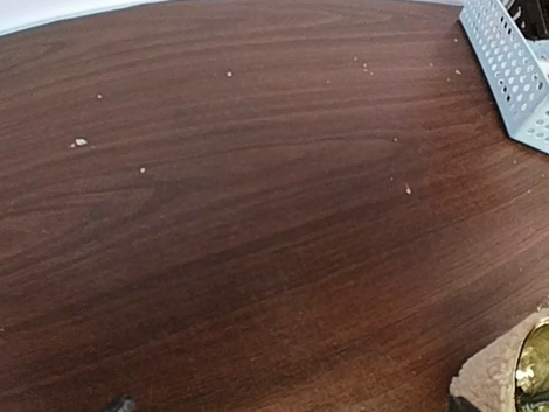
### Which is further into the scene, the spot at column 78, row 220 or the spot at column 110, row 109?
spot at column 110, row 109

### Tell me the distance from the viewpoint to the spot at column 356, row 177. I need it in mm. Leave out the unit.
294

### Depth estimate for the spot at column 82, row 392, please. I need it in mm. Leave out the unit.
178

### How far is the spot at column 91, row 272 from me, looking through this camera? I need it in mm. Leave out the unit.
214

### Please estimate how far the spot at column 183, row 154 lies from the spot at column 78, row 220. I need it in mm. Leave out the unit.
86

